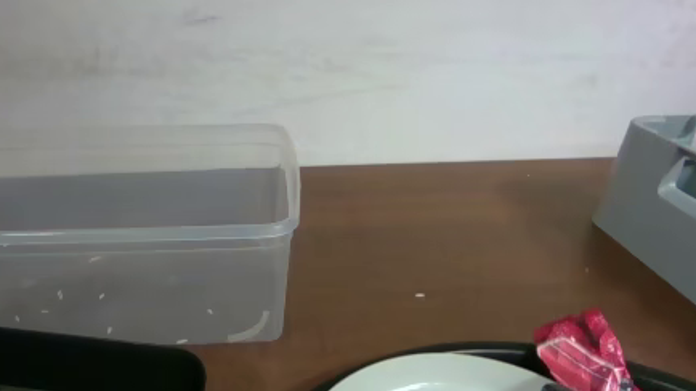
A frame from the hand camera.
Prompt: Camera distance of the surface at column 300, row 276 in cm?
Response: 43.0cm

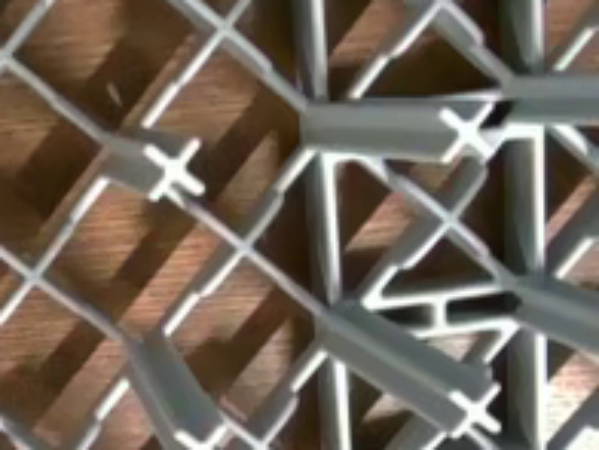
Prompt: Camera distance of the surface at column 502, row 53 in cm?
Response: 28.4cm

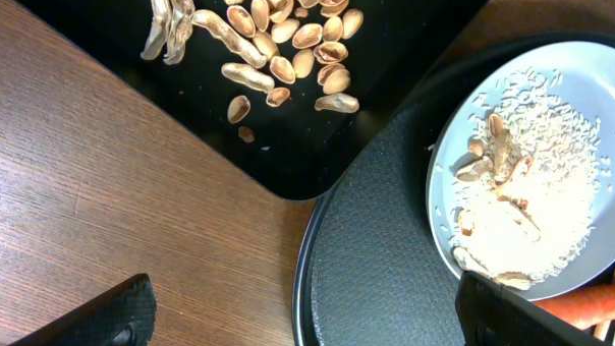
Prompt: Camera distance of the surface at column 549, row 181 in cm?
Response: 25.0cm

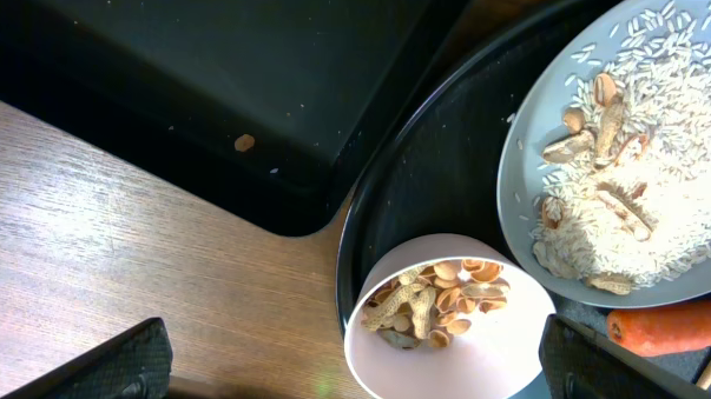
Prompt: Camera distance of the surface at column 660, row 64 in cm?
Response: 19.4cm

